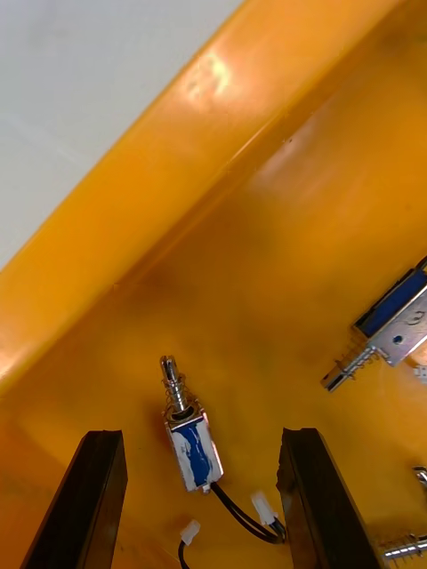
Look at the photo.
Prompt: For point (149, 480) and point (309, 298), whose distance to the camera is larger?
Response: Point (149, 480)

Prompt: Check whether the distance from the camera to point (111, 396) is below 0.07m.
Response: Nope

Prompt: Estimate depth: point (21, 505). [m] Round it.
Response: Approx. 0.13m

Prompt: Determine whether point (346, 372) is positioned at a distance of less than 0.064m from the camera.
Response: Nope

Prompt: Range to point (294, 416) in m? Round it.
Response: Approx. 0.14m

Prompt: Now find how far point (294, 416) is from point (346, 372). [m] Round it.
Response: Approx. 0.03m

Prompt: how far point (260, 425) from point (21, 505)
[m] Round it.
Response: Approx. 0.10m

